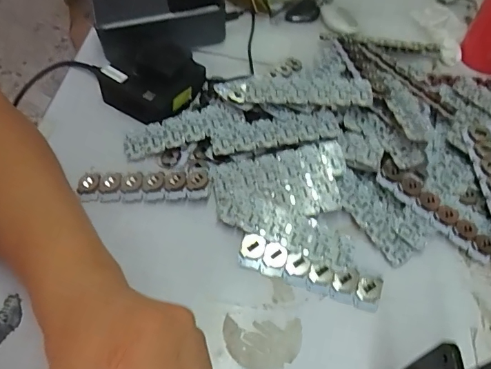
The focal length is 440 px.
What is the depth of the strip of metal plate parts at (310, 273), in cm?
32.7
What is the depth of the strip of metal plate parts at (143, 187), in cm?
36.1
